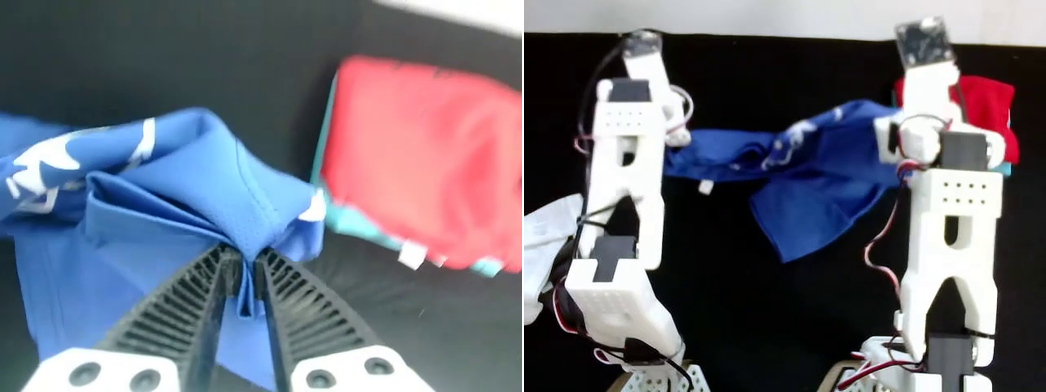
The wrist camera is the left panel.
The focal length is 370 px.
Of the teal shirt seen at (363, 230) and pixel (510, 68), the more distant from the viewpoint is pixel (510, 68).
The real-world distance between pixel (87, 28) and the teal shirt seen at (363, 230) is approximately 295 mm.
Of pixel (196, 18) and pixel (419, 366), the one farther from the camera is pixel (196, 18).
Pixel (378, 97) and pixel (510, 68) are 181 mm apart.
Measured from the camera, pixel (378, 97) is 292 mm away.
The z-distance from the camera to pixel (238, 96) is 330 mm.
